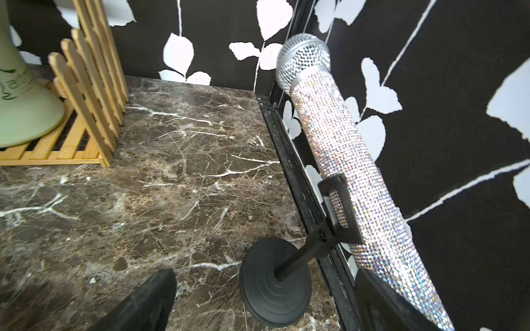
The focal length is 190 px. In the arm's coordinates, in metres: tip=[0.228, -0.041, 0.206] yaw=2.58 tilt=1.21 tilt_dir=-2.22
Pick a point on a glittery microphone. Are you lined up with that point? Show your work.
Glittery microphone: at (344, 160)
Going straight down, the gripper lands at: (227, 320)
Offset right in the image ≈ 0.055 m
Offset up in the image ≈ 0.070 m
Image right, in the arm's axes = (cos(yaw), sin(yaw)) = (cos(2.58), sin(2.58)) = (-0.846, 0.533)
Image up, in the arm's axes = (-sin(yaw), cos(yaw)) = (-0.533, -0.846)
Move = offset right × image right + offset up × image up = 0.055 × (-0.846, 0.533) + 0.070 × (-0.533, -0.846) = (-0.084, -0.030) m
Target = tip + move = (0.228, -0.041) + (-0.084, -0.030) = (0.144, -0.071) m
Distance to move = √((-0.084)² + (-0.030)²) = 0.089 m
Lined up (within 0.02 m)? 0.089 ≥ 0.02, so no
